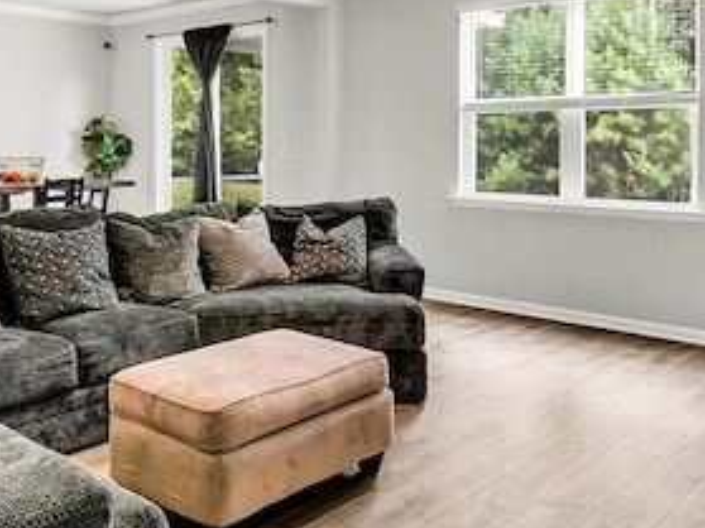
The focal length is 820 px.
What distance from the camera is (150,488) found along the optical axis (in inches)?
105

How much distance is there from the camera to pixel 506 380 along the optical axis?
4.28 m

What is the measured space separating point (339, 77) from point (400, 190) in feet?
3.48

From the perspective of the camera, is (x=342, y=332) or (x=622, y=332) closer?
(x=342, y=332)

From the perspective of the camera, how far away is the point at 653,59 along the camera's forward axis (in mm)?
4986

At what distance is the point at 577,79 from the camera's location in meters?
5.31

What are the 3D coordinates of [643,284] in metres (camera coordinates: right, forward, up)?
(1.82, 5.18, -0.11)

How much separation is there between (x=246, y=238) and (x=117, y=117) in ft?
15.8

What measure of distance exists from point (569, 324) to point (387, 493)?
9.49 feet

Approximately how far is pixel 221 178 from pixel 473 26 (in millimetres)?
2930

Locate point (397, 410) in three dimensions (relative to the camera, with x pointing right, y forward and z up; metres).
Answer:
(0.21, 3.84, -0.66)

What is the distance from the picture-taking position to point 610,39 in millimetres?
5151

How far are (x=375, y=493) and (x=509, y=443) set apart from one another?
0.72 metres

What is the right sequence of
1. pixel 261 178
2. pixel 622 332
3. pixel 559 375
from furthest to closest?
pixel 261 178 > pixel 622 332 > pixel 559 375

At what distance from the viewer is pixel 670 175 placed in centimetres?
502

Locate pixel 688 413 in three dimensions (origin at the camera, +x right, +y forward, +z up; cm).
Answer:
(152, 379, -66)

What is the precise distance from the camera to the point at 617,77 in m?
5.15

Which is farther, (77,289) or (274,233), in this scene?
(274,233)

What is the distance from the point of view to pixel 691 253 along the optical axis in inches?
195

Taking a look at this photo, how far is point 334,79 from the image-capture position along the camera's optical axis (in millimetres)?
6431

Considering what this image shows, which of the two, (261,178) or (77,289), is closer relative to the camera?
(77,289)

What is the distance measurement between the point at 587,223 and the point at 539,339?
871mm

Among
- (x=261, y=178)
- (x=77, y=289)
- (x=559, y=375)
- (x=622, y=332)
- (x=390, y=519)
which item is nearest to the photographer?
(x=390, y=519)
